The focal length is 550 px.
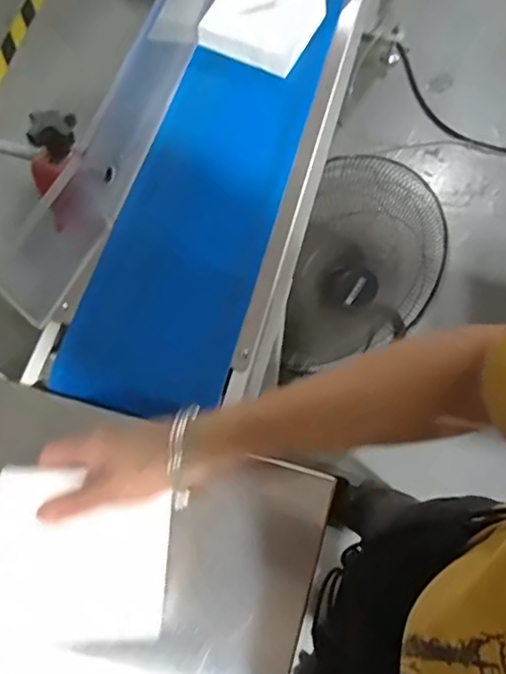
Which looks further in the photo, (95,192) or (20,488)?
(95,192)

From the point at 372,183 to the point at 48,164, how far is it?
0.758 metres

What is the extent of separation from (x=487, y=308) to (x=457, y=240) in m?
0.299

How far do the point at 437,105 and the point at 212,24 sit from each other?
1305 mm

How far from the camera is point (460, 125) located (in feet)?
5.706

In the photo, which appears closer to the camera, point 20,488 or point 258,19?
point 20,488

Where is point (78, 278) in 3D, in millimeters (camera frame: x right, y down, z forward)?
(-169, -56, 541)

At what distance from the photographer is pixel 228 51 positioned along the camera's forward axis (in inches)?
25.39

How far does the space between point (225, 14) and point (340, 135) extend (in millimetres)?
1106

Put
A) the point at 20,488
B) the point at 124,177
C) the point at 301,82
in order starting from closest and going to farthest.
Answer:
1. the point at 20,488
2. the point at 124,177
3. the point at 301,82

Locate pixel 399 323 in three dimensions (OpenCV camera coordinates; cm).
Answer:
(38.6, -3.6, 142.8)

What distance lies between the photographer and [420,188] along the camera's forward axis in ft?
3.610

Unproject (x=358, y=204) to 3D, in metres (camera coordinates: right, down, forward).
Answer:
(0.226, -0.282, 1.164)

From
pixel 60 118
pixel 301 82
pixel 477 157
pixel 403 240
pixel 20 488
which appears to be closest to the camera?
pixel 20 488

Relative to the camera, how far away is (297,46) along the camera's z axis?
2.085 ft

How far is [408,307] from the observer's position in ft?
4.458

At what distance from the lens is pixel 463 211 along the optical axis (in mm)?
1599

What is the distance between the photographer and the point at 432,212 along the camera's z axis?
114.5 centimetres

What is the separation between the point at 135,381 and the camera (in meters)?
0.545

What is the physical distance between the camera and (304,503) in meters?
0.471

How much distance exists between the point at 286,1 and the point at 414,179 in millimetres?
528

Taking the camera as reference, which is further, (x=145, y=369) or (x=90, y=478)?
(x=145, y=369)

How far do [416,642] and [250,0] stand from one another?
67.8 centimetres
